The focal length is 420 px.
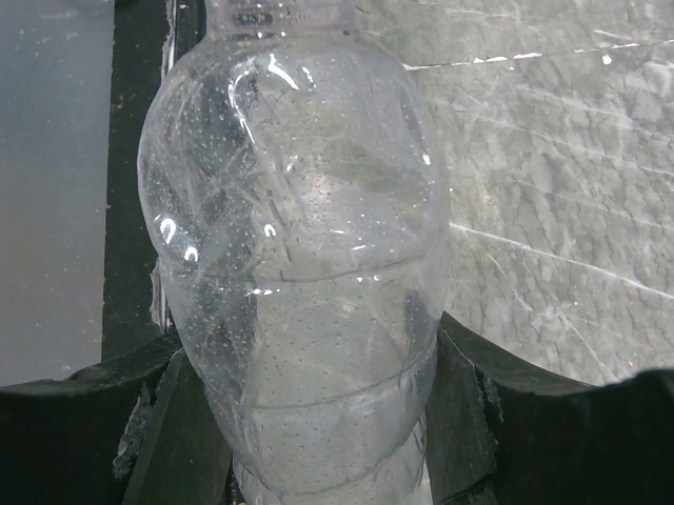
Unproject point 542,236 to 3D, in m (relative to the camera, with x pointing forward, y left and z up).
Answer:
(0.272, -0.131, 0.009)

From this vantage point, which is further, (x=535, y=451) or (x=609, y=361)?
(x=609, y=361)

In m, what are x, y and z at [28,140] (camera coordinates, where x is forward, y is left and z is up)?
(0.347, 0.268, 0.093)

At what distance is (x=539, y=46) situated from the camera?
28.7cm

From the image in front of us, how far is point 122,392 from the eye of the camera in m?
0.064

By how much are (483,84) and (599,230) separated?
0.126 metres

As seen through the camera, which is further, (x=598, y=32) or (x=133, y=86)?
(x=133, y=86)

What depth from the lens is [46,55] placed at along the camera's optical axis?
35.4 centimetres

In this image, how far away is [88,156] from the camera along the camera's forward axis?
1.097ft

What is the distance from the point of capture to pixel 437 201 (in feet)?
0.931

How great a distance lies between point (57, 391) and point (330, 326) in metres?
0.042

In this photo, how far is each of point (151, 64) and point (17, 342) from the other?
0.247m

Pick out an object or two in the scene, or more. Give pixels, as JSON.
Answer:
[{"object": "plain clear bottle", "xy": [303, 263]}]

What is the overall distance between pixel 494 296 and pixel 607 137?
0.130 metres

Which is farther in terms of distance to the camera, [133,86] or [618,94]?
[133,86]

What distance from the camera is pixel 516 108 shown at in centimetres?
28.4

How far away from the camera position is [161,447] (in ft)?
0.246

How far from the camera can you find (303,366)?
2.60 inches
